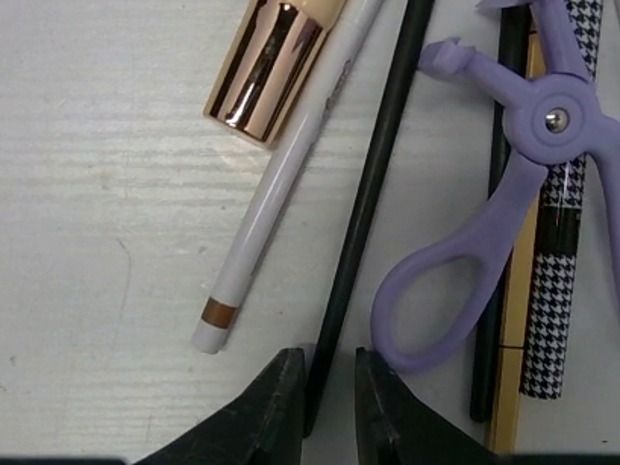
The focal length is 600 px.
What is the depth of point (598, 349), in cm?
14.7
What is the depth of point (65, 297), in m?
0.151
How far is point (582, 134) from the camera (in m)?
0.126
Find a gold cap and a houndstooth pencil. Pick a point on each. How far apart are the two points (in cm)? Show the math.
Gold cap: pixel (278, 41), depth: about 12.8 cm
Houndstooth pencil: pixel (540, 373), depth: about 14.1 cm
Gap across the image: about 9.5 cm
Depth gap = 14.1 - 12.8 = 1.3 cm
Total distance = sqrt(gap across the image^2 + depth gap^2) = sqrt(9.5^2 + 1.3^2) = 9.6 cm
